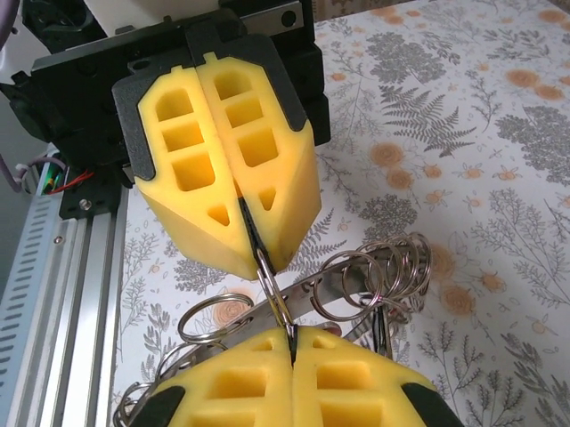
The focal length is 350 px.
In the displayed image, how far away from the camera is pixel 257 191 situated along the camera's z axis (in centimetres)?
9.0

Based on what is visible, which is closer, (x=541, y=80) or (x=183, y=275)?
(x=183, y=275)

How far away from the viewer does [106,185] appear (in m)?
0.433

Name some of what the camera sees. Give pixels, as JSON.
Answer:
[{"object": "thin keyring", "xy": [264, 263]}]

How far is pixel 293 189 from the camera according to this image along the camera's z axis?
0.299 feet

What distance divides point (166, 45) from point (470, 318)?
30.8 centimetres

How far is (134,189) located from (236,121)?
0.380 m

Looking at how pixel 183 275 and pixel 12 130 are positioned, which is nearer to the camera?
pixel 183 275

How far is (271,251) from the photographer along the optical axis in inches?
3.42

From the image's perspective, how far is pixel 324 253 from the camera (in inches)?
13.89

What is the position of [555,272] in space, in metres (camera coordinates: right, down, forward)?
(0.244, 0.054, 0.313)

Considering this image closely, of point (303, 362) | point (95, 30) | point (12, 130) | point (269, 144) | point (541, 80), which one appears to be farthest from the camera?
point (12, 130)

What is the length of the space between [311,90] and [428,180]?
281 mm

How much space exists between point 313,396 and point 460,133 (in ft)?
1.448

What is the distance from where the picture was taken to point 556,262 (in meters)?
0.317

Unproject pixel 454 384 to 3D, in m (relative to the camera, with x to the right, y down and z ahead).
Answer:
(0.131, 0.135, 0.271)

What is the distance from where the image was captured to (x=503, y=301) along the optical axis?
303mm

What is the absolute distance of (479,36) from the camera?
0.542 m
